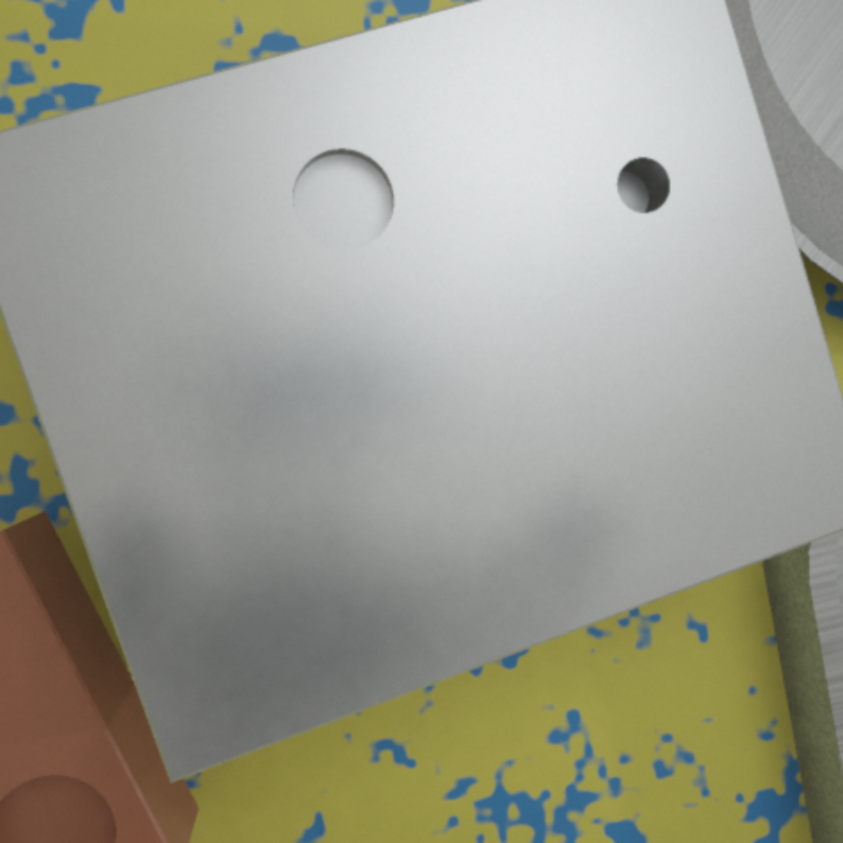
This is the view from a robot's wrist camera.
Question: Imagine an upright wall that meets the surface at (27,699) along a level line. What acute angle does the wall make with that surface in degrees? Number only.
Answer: 90

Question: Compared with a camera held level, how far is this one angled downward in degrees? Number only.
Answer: 84

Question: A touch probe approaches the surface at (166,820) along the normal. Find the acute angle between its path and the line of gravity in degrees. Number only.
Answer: 89

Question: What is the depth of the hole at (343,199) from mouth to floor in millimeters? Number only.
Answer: 3

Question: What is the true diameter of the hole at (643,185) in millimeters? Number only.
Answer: 8

